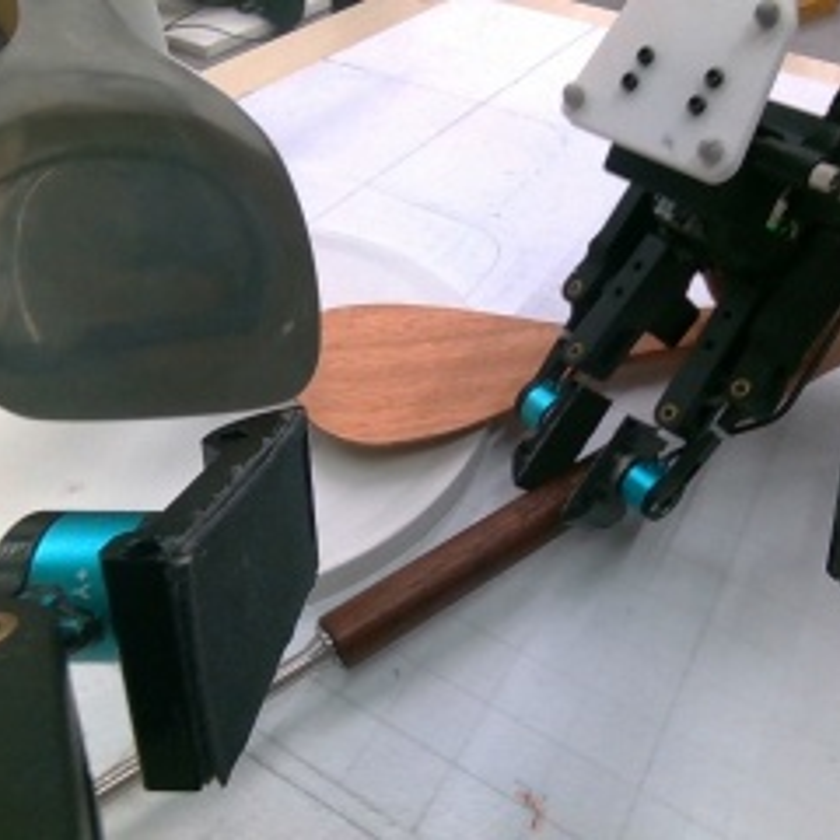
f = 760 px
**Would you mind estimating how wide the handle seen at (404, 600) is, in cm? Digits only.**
1.7

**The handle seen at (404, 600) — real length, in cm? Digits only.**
8.7

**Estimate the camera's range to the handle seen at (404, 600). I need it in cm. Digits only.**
22.5

